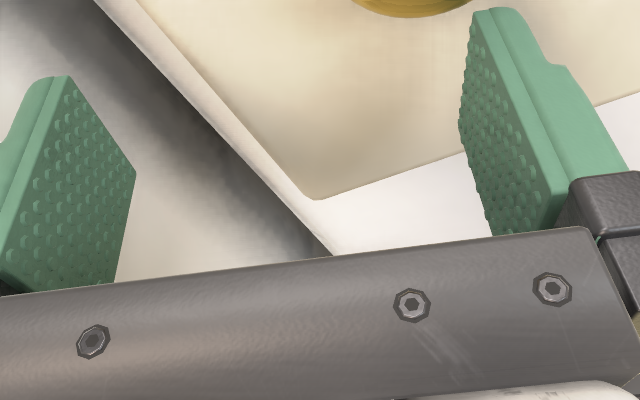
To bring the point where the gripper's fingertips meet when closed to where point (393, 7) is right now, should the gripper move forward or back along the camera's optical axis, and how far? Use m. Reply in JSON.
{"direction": "back", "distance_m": 0.021}

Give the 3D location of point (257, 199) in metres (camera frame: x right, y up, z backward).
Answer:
(-0.044, 0.000, -0.346)

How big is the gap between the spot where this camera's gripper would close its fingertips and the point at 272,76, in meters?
0.03

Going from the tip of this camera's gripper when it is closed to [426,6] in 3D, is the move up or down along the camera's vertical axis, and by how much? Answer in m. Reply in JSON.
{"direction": "up", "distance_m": 0.017}

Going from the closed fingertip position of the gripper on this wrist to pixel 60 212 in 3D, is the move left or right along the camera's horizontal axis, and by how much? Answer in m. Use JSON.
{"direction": "left", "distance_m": 0.046}

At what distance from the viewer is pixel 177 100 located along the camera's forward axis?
0.946ft

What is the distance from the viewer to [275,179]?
0.913ft

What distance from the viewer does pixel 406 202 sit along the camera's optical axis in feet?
0.97

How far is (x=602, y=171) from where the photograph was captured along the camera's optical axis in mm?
79

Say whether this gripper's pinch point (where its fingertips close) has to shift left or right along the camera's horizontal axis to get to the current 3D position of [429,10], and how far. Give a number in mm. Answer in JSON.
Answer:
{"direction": "right", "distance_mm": 35}

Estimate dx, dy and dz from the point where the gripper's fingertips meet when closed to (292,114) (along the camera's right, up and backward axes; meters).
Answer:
(0.001, 0.004, -0.040)

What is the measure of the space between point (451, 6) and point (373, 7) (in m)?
0.02

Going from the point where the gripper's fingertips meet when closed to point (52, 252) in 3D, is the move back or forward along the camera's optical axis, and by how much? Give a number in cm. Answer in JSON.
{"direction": "back", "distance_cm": 2.7}

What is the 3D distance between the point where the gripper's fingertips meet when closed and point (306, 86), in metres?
0.03

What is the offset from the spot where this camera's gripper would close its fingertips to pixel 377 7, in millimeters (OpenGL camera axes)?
(23, 17, 21)

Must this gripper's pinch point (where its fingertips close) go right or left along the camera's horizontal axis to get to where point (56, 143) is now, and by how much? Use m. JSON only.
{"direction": "left", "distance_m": 0.048}

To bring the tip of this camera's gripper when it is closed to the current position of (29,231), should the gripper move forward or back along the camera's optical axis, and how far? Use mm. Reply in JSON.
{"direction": "back", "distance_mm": 33}

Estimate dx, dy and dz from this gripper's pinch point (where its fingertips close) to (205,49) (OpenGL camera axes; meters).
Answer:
(-0.024, 0.019, -0.018)
